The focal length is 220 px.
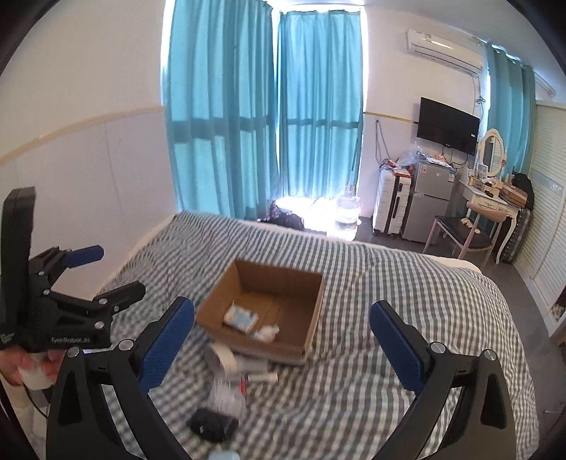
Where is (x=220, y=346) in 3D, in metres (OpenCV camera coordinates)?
(-0.121, 0.212, 0.377)

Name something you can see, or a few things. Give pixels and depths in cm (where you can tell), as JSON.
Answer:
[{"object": "water jug", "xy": [348, 212]}, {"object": "chair", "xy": [460, 237], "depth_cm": 120.7}, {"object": "small white toy", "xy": [267, 333], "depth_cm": 42.2}, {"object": "white tape roll", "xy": [223, 357], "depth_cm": 35.4}, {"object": "tube", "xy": [262, 378], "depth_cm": 35.8}, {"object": "open cardboard box", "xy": [279, 280], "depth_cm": 51.2}]

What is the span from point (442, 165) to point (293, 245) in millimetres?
1728

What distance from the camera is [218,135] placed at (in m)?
1.299

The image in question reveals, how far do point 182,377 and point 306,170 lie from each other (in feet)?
7.836

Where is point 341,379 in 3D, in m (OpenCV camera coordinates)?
(0.108, 0.261, 0.331)

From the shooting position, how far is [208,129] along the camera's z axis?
1.188m

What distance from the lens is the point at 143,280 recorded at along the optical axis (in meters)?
0.534

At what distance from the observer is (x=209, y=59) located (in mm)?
949

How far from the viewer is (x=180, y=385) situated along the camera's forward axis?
0.990 ft

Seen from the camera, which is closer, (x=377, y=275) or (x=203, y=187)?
(x=377, y=275)

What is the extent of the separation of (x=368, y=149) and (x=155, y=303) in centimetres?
224.8

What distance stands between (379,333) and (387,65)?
2.450 m

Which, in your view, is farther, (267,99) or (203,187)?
(267,99)

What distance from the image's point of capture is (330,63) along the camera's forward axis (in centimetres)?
172.5

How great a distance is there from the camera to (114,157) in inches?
23.90

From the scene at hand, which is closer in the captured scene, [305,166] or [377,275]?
[377,275]

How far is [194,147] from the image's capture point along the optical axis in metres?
1.163
